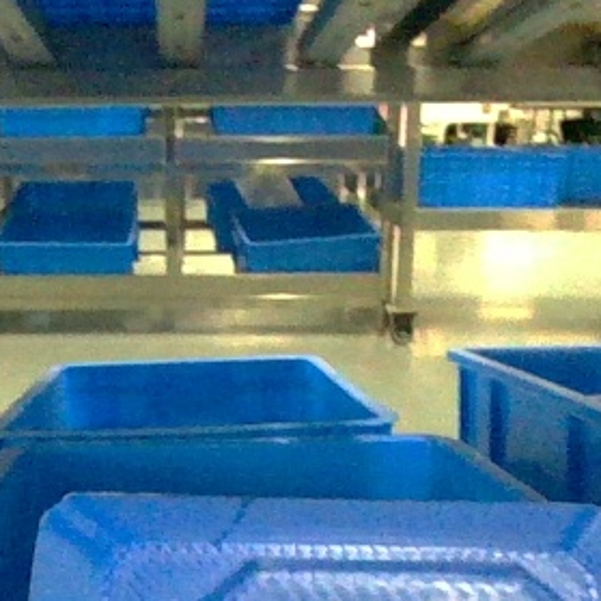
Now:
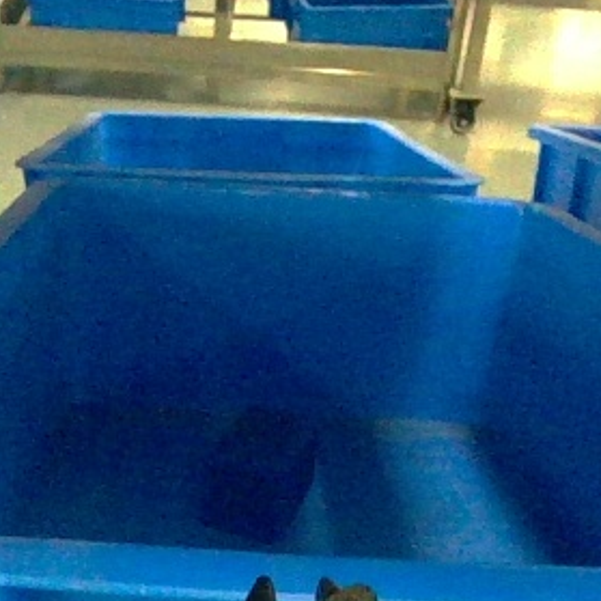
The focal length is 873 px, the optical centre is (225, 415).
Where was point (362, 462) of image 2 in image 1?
out of view
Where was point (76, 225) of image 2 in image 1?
[38, 485]
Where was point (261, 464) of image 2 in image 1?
out of view
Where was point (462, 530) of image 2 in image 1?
out of view
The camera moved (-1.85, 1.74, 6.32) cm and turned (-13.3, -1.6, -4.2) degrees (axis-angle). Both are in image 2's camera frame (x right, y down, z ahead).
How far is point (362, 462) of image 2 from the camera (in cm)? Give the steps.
Match in image 1: out of view, so can't triangulate
Depth by eye ≈ 55.5 cm
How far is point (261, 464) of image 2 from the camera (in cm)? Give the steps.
Match in image 1: out of view, so can't triangulate
Depth by eye ≈ 46.2 cm
